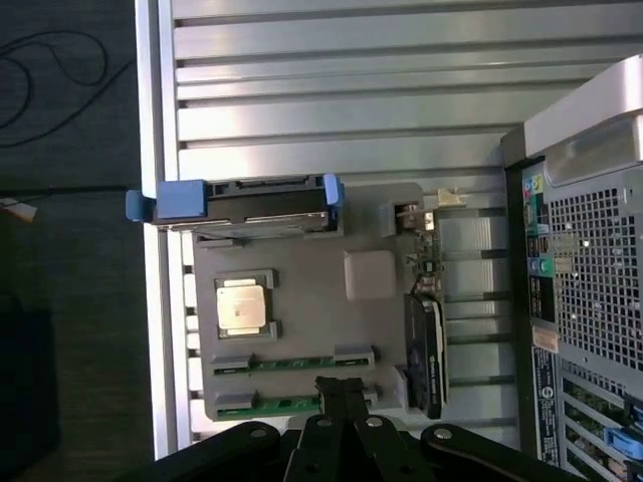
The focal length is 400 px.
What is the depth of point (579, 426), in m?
0.323
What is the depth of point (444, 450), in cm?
9.5
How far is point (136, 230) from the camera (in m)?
1.244
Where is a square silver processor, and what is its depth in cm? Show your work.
Pixel: (242, 300)
Endpoints: (239, 280), (243, 334)
Apparent size = √((243 - 239)² + (334 - 280)²) = 54 px
Physical size ≈ 4.9 cm
Distance = focal length × physical size / apparent size = 400 × 4.9 / 54 = 36.3 cm
